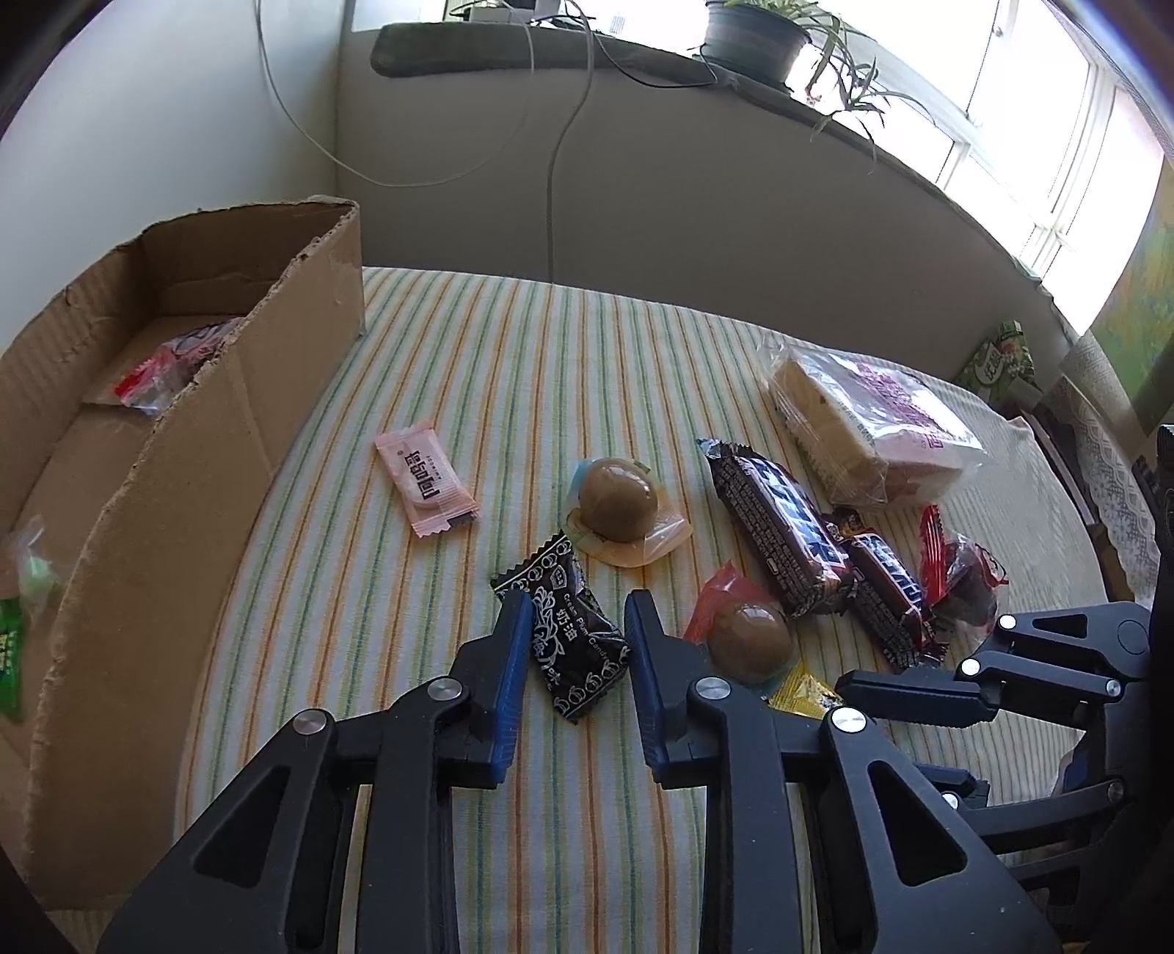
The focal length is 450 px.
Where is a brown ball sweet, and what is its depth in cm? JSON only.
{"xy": [617, 494], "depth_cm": 14.1}
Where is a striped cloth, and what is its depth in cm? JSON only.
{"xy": [344, 610], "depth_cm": 11.4}
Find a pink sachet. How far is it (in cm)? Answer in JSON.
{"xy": [438, 501], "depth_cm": 13.9}
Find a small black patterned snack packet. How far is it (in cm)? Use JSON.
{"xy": [580, 650], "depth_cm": 11.1}
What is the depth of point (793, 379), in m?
0.19
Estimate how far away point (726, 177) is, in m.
0.45
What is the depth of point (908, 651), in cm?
12.7
